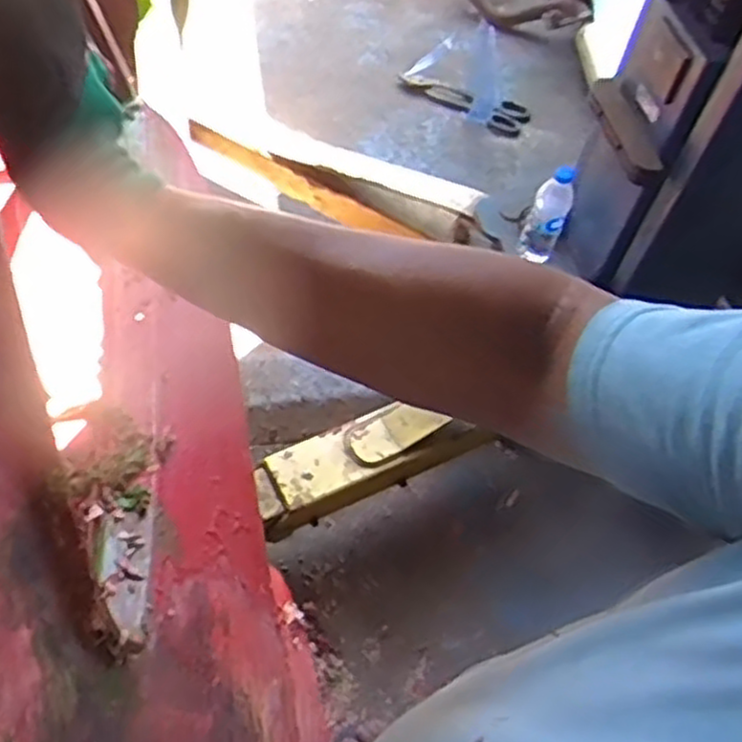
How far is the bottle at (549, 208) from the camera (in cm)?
143.5
